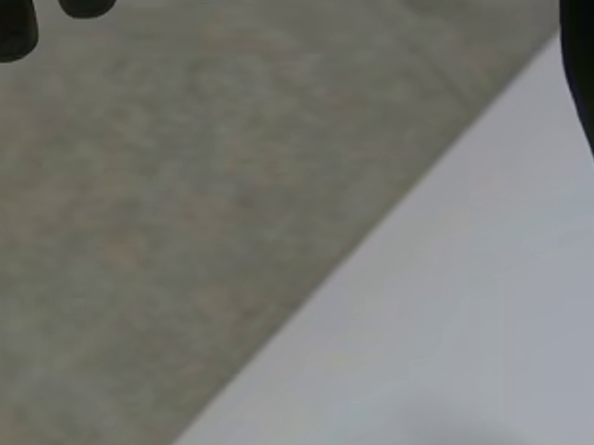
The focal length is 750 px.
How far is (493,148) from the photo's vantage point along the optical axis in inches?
24.11

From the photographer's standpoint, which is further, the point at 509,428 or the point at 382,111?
the point at 382,111

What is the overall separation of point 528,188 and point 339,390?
0.594ft

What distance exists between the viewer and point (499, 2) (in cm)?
68.9

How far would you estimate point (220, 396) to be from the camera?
659mm

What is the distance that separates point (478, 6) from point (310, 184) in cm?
21.4

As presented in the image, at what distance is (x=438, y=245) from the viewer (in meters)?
0.55

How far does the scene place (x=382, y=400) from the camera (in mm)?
443

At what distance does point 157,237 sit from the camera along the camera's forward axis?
2.094 ft

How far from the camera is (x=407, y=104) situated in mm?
679

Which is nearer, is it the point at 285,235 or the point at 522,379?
the point at 522,379

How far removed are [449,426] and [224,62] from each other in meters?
0.38

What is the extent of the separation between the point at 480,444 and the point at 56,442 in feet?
1.39

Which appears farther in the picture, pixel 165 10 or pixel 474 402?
pixel 165 10

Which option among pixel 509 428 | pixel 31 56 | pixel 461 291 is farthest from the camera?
pixel 31 56

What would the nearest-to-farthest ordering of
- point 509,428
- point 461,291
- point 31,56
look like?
1. point 509,428
2. point 461,291
3. point 31,56

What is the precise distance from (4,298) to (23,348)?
0.05m

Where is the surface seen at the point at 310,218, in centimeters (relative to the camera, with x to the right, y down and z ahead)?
(1.1, -0.3, 66.9)

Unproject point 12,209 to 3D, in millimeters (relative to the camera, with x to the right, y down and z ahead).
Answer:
(-237, -11, 607)

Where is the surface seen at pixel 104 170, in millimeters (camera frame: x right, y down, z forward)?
(-162, -43, 622)

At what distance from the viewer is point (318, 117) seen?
66.1 cm

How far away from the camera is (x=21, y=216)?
2.000 ft

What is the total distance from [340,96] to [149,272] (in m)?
0.22
